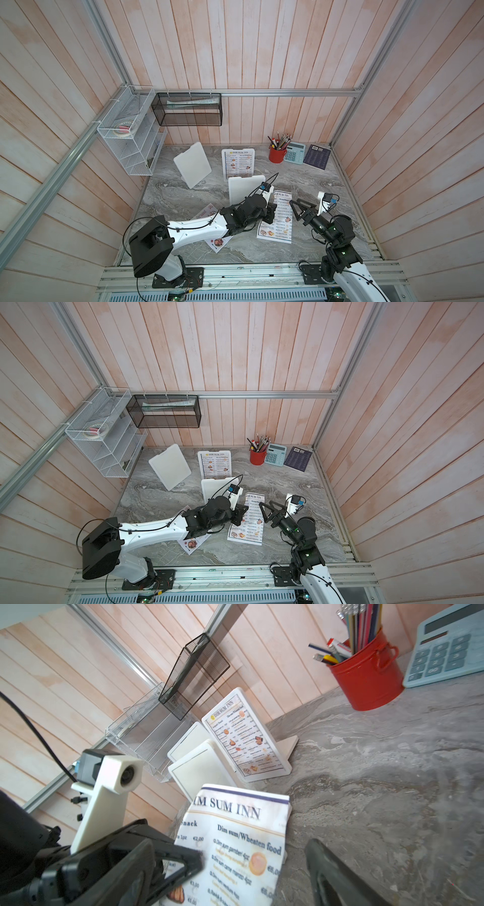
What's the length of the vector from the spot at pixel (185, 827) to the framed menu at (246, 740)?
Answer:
distance from the spot at pixel (185, 827) to the framed menu at (246, 740) is roughly 28.0 cm
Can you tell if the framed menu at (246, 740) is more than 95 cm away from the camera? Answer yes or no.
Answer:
No.
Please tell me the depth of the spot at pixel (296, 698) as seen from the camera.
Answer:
As far as I can tell, the spot at pixel (296, 698) is 63.2 cm from the camera.
